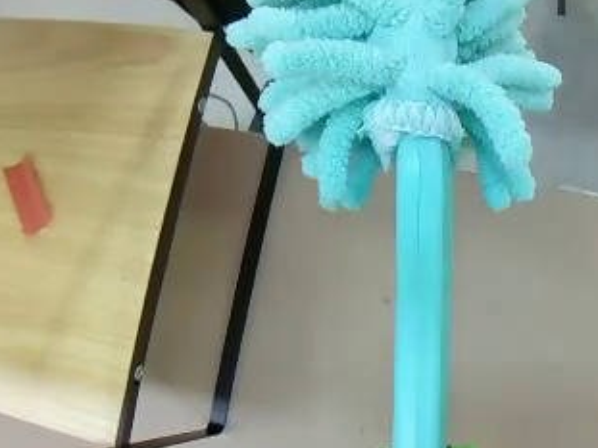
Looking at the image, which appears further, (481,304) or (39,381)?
(481,304)

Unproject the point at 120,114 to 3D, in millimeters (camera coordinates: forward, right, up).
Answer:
(341, -89, 55)

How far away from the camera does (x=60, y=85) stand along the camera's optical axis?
35.5 centimetres

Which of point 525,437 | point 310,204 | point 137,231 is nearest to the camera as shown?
point 137,231

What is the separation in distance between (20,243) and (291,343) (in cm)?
19.6

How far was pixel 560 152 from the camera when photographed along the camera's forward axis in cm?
118.3

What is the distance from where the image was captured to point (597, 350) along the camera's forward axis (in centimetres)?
40.7

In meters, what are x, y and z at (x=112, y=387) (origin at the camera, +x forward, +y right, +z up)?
(0.314, -0.088, -0.074)

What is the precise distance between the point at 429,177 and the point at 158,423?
406 millimetres

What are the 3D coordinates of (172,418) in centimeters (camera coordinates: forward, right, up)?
(47.5, -9.1, -13.4)

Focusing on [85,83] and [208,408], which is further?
[208,408]

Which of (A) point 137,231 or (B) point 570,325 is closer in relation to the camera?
(A) point 137,231

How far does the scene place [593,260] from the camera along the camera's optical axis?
0.419m

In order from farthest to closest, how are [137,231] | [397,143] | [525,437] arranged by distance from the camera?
[525,437] → [137,231] → [397,143]

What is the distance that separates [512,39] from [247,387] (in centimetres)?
37.3

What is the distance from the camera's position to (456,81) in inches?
4.70

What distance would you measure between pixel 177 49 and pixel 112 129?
2.00 inches

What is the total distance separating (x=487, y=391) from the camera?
42.1 centimetres

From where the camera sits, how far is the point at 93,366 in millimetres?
318

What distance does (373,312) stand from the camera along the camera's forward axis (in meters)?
0.452

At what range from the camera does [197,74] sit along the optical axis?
333mm

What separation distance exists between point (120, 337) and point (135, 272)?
0.102 feet

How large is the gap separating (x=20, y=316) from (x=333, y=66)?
26.8cm
